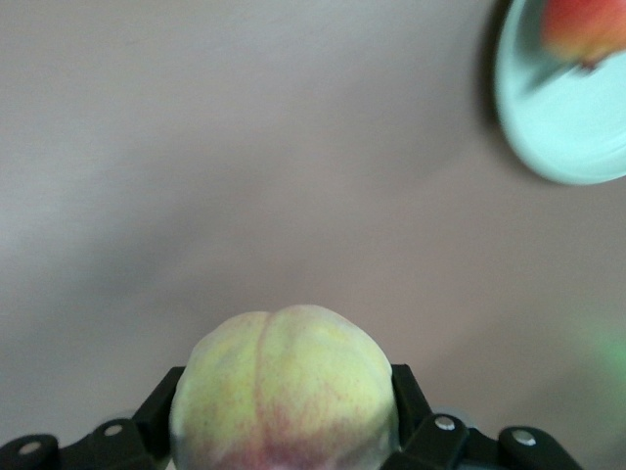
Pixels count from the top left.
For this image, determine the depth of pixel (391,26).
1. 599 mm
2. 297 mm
2. 297 mm
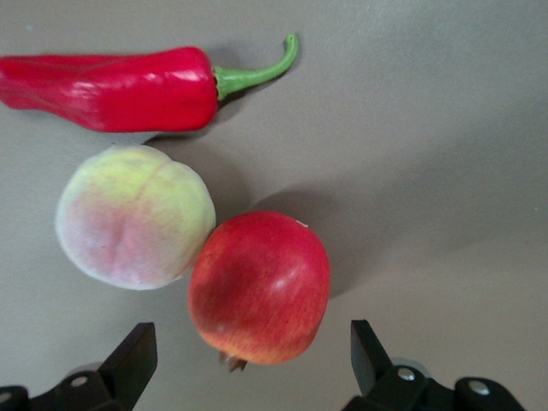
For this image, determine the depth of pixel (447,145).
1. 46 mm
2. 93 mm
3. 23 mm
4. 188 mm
4. 188 mm
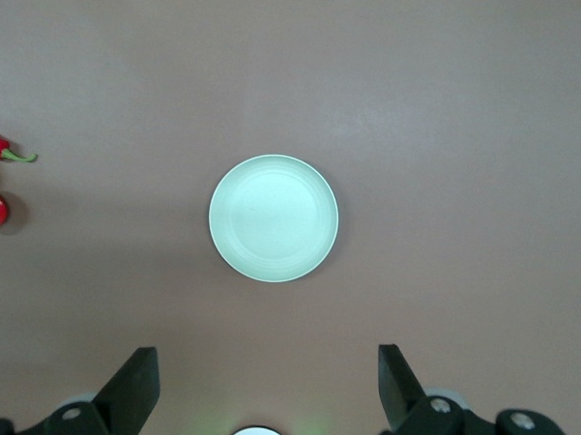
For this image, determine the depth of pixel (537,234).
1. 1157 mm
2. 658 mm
2. 658 mm
